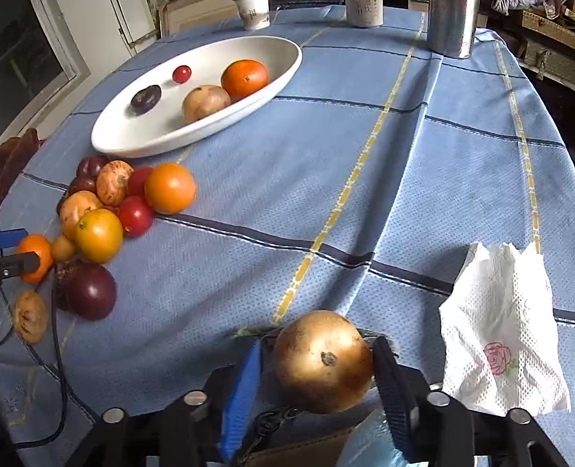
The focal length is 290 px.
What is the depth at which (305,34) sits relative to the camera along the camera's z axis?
0.413 metres

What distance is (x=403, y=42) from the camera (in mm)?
350

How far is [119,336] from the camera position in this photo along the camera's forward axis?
0.527ft

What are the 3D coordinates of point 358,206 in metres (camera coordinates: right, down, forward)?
(0.045, -0.017, 0.179)

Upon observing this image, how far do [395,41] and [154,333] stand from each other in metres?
0.482

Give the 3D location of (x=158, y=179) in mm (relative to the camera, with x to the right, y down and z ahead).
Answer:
(-90, -40, 184)

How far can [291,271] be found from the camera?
0.159 m

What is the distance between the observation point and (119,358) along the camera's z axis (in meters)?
0.150

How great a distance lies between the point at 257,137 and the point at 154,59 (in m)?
0.519

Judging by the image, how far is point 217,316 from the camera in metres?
0.151

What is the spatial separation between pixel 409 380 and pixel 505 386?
69mm

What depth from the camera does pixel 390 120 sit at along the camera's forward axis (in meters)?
0.227

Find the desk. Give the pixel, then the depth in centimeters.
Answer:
(410, 177), 18.6 centimeters

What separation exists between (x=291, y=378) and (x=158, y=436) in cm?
5.9

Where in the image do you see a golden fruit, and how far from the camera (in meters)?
(322, 362), 0.103 meters

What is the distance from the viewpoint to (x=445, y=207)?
0.168m

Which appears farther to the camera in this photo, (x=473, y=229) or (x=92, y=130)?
(x=92, y=130)

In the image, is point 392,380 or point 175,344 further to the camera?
point 175,344
